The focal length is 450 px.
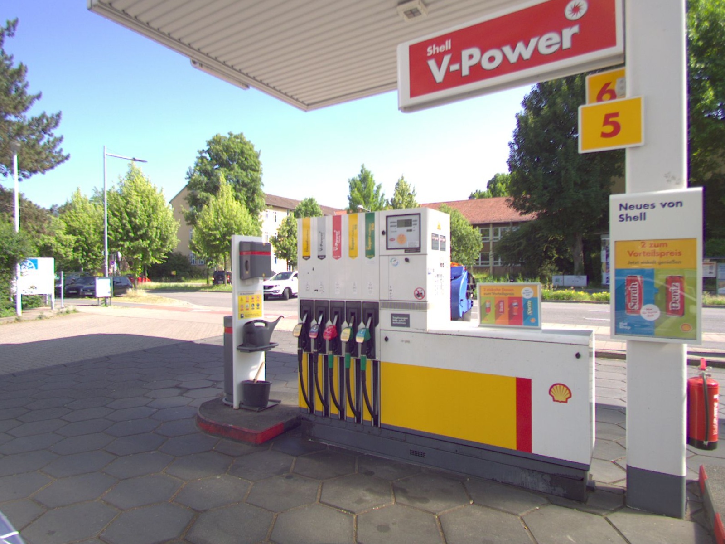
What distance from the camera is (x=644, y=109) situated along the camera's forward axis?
2815mm

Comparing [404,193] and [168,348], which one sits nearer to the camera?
[168,348]

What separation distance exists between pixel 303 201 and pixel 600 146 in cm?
6724

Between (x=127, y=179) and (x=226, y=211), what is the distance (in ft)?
26.6

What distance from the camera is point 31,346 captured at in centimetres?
929

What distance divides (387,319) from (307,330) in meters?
7.55

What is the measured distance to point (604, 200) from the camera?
3544 centimetres

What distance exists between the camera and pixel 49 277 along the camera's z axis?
16155mm

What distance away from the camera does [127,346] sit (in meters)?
9.26

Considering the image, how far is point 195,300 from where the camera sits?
28.2m

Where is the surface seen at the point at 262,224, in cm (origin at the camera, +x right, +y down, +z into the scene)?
(-1526, -706, 6769)

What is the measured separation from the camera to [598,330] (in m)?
3.18

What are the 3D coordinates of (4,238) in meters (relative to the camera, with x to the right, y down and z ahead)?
(-11.19, -1.01, 13.36)

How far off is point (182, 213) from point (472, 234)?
3807 centimetres

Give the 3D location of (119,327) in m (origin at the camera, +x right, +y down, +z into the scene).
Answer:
(-6.97, 1.56, 12.53)

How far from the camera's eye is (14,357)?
319 inches

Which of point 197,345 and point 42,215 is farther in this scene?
point 42,215

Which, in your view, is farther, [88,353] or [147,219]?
[147,219]

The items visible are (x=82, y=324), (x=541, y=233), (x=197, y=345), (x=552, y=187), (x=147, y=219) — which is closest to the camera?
(x=197, y=345)

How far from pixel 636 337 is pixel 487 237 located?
76.6 meters

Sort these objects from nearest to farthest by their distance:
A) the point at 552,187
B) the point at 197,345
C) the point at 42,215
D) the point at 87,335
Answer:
the point at 197,345 < the point at 87,335 < the point at 42,215 < the point at 552,187

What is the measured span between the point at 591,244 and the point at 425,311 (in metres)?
44.4

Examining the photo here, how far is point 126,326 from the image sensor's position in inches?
506
